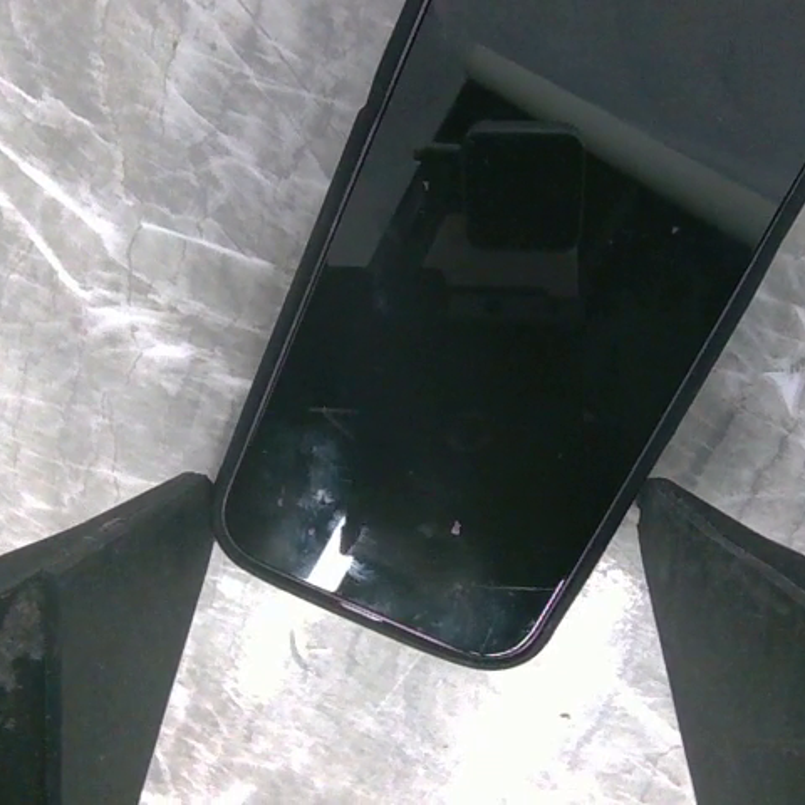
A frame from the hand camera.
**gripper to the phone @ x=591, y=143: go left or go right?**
right

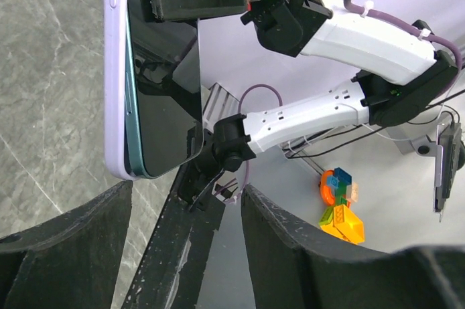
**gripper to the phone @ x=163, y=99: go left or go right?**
left

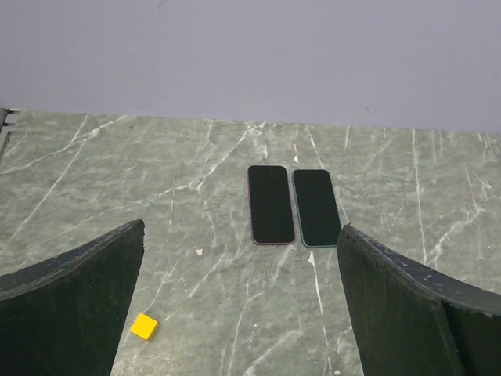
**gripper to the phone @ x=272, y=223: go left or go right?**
right

